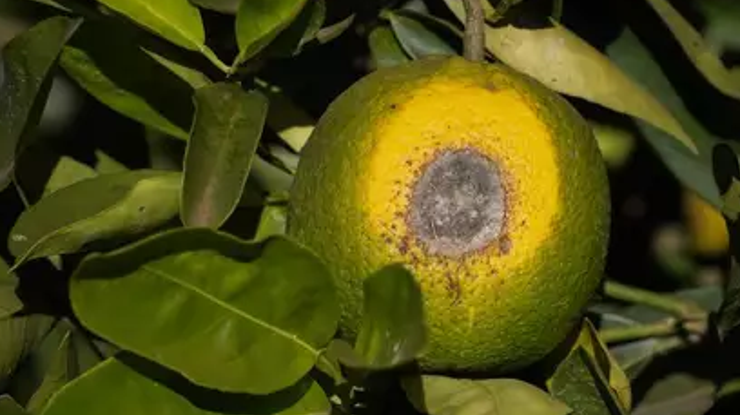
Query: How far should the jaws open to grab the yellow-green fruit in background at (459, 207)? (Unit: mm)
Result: Maybe 73 mm.
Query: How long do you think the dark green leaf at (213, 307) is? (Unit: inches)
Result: That's around 2.4 in.
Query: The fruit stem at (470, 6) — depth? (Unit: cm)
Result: Approximately 61.3 cm.
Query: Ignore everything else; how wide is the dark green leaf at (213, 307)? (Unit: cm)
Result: Looks like 3.4 cm.
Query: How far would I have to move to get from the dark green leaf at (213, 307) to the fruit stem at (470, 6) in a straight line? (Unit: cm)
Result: About 10.2 cm, straight-line.
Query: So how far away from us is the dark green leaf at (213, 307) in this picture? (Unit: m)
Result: I'd estimate 0.567 m.
